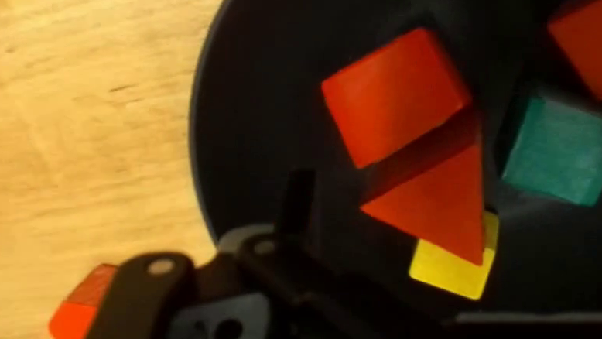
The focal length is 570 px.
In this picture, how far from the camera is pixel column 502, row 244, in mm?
217 millimetres
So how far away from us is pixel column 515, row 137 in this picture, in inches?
7.1 inches
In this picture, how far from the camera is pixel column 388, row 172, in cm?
19.6 centimetres
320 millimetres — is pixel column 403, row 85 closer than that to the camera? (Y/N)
Y
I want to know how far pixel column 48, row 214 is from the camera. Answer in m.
0.283 metres
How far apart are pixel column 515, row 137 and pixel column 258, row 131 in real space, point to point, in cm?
8.6 centimetres
